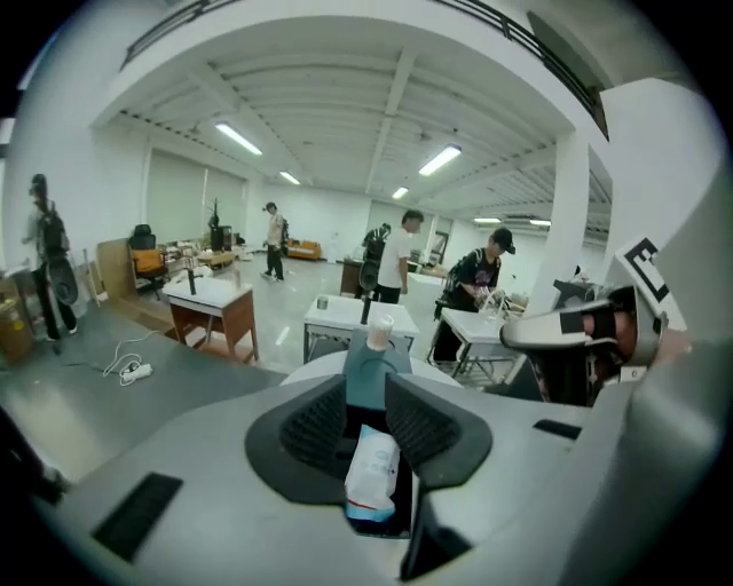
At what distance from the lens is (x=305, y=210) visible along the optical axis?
541.5 centimetres

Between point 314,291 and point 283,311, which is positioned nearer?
point 283,311

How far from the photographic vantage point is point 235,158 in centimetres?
340.3

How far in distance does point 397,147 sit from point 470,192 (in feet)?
8.605

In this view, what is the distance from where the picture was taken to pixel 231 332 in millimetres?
1106

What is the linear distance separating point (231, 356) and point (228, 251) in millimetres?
4213

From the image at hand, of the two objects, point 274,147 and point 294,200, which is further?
point 294,200

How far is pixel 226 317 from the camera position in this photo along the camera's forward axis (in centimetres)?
102.9

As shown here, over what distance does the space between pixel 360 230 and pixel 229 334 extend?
5192mm

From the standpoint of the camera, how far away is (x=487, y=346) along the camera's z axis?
1.144 meters

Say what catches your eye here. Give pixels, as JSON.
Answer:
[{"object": "small white packet", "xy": [373, 470]}]

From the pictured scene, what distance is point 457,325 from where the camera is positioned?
49.93 inches

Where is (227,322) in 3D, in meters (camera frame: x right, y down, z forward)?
(-0.987, 0.231, 1.046)

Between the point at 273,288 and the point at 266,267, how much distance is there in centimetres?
163.4

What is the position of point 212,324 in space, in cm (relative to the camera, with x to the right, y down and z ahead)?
(-131.7, 29.8, 120.3)

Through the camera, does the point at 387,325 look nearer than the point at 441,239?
Yes

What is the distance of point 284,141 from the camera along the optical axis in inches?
108.39

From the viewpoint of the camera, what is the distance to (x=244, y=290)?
122.1 cm
